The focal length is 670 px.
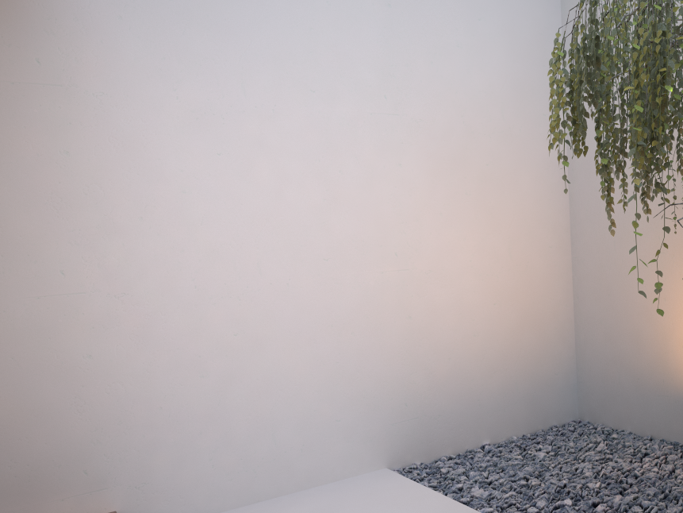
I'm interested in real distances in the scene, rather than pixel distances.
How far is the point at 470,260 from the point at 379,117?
99 cm

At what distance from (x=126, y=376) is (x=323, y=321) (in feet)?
3.03

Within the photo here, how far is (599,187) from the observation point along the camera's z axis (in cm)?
414

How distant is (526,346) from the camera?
4.25 meters

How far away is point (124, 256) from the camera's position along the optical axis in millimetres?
3436

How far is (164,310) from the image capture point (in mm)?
3482

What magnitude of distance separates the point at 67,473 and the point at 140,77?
1.77 metres

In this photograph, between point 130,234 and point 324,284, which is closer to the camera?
point 130,234

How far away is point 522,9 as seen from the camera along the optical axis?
4320 millimetres

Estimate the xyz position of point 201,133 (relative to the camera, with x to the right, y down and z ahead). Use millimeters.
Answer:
(-632, -569, 3580)

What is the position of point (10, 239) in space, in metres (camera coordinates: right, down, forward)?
(-1.29, -0.05, 3.29)

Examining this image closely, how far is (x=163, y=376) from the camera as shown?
11.4ft

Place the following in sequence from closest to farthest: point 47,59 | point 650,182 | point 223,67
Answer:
1. point 650,182
2. point 47,59
3. point 223,67

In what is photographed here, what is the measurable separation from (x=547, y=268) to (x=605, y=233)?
46 cm

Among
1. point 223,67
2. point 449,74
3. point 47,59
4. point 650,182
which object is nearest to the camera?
point 650,182

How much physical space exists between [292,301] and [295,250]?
0.26m

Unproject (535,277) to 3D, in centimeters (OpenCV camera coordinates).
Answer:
(125, 12, 429)

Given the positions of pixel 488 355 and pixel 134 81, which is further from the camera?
pixel 488 355

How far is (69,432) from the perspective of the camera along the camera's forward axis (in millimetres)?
3322

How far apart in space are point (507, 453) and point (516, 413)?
39cm

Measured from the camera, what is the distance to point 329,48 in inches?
151

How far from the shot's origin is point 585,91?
2027 millimetres

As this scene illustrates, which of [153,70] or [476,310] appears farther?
[476,310]
